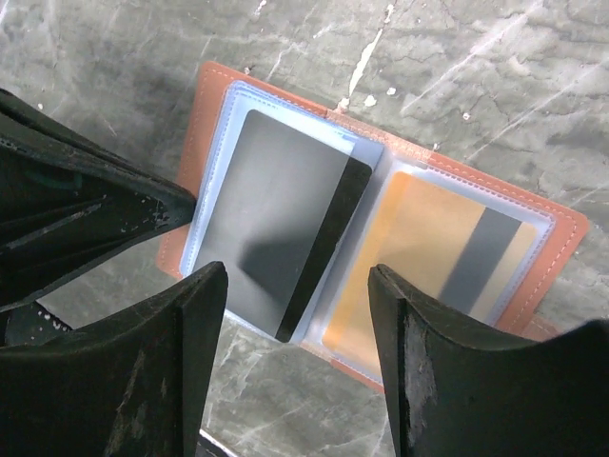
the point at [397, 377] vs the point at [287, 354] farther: the point at [287, 354]
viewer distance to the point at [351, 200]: 14.2 centimetres
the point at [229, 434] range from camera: 20.6 centimetres
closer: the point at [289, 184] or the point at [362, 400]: the point at [289, 184]
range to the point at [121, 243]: 15.2 centimetres
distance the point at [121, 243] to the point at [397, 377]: 11.8 centimetres
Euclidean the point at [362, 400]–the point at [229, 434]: 8.3 centimetres
